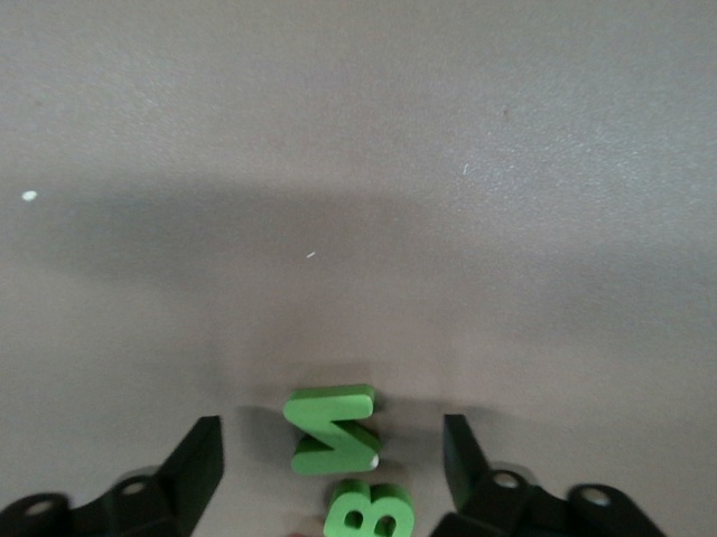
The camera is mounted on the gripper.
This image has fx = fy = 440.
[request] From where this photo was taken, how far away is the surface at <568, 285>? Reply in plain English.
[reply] The camera's distance to the surface at <568, 285> comes out to 148 mm.
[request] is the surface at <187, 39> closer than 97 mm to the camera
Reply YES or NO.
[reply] NO
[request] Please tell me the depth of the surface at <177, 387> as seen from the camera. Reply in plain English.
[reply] The picture puts the surface at <177, 387> at a depth of 162 mm.
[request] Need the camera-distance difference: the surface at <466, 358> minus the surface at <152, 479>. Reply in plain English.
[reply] Relative to the surface at <152, 479>, the surface at <466, 358> is further back by 43 mm.
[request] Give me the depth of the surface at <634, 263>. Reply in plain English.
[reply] The distance from the camera to the surface at <634, 263> is 146 mm.
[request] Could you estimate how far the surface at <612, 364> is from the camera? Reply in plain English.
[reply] The camera's distance to the surface at <612, 364> comes out to 152 mm.
